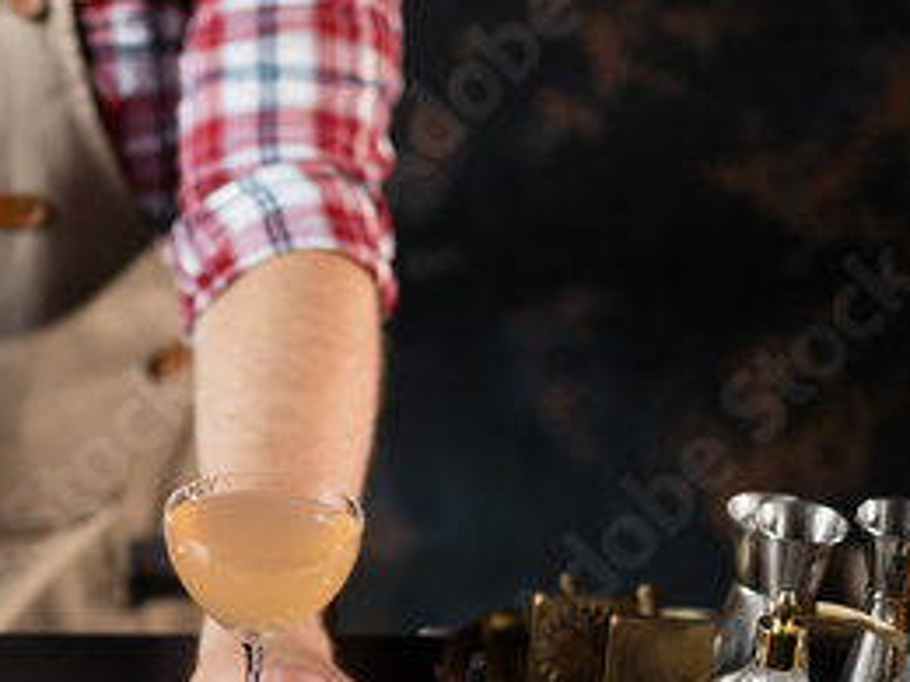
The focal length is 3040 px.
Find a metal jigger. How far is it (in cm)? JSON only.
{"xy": [771, 564], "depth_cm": 121.5}
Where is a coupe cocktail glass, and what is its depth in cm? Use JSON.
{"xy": [253, 599], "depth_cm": 116.8}
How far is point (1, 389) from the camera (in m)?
1.739
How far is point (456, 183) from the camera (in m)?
2.150
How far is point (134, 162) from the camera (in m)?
1.694
